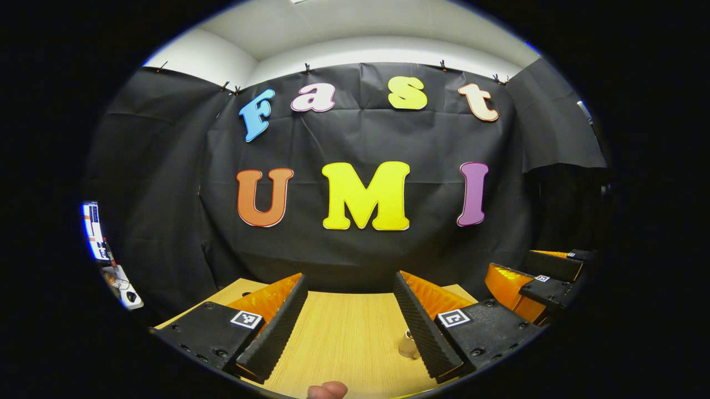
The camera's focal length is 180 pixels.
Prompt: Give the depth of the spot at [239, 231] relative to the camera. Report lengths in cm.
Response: About 55.7 cm.

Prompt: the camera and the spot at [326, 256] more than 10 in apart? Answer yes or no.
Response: Yes.

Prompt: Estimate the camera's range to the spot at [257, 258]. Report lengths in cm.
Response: About 55.4 cm.

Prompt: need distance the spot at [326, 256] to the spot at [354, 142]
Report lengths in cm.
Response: About 41.9 cm.

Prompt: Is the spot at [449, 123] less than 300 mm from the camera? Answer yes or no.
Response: No.

